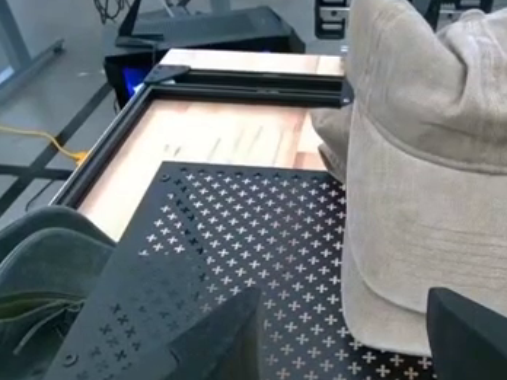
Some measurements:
* **gripper tip distance to the tan hat:** 15 centimeters
